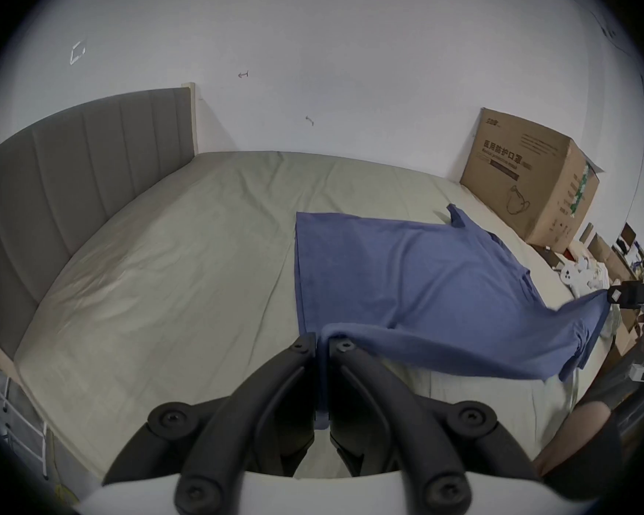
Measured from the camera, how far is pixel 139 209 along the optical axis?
17.40 inches

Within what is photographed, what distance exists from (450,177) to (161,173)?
4.833 ft

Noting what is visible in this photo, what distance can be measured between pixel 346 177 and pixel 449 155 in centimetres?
73.5

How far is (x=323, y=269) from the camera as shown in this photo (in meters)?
0.356

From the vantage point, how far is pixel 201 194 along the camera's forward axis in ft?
1.722

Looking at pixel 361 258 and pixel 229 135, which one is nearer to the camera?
pixel 361 258

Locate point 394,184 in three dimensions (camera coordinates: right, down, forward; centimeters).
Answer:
(28.0, -27.9, 74.5)

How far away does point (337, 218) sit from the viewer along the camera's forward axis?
0.480 meters

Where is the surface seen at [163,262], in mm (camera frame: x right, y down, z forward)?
(-295, 12, 320)

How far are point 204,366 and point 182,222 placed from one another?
0.347 metres

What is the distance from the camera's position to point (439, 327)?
0.287 meters

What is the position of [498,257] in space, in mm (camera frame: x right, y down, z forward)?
(511, 6, 465)

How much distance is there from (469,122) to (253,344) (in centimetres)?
137.8

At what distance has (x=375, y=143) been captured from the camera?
936 mm

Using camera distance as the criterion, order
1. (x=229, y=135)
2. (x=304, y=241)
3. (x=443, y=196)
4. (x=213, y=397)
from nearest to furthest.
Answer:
1. (x=213, y=397)
2. (x=304, y=241)
3. (x=443, y=196)
4. (x=229, y=135)

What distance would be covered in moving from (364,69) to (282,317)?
1.059 meters

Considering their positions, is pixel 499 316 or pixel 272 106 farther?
pixel 272 106

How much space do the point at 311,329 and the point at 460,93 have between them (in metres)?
1.292

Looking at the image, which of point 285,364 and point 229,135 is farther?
point 229,135

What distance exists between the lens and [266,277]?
32.9cm

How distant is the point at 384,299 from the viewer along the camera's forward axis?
1.052 ft

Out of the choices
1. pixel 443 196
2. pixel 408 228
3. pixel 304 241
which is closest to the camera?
pixel 304 241

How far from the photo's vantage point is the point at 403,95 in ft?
2.500
